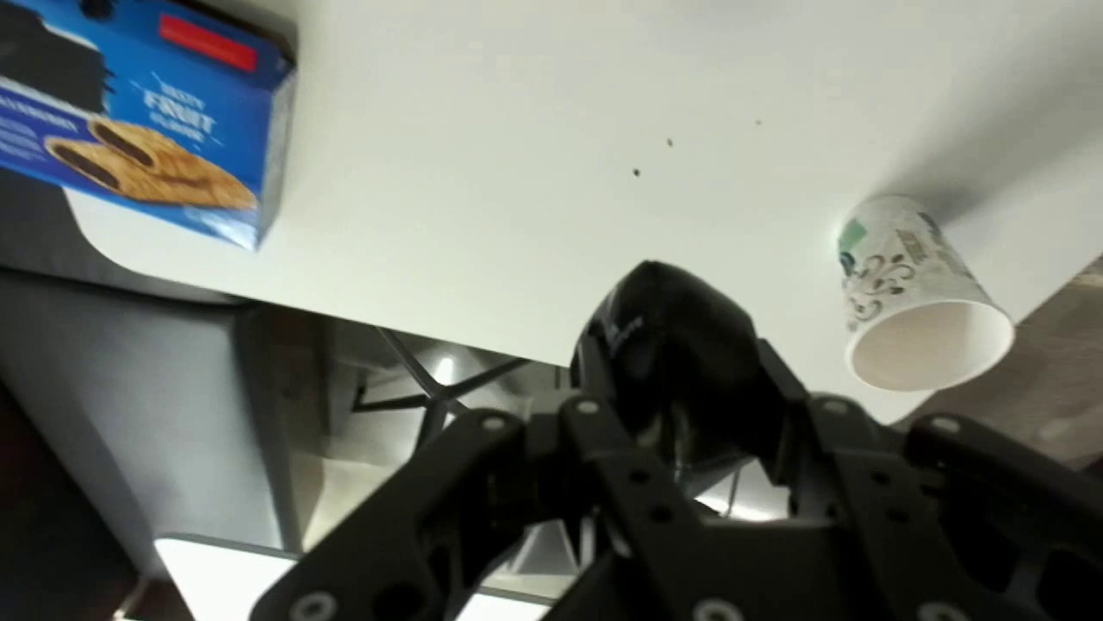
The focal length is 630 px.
What does the patterned cup measure across?
1. 0.066 metres
2. 0.122 metres
3. 0.035 metres
2

Tell me the distance from the viewpoint to the patterned cup.
1. 0.178 metres
2. 0.377 metres
3. 0.084 metres
4. 0.040 metres
2

How long would a straight line from the blue box at (169, 124) to the patterned cup at (901, 272) be?
1. 0.972 metres
2. 2.131 metres
3. 4.675 metres
4. 0.443 metres
4

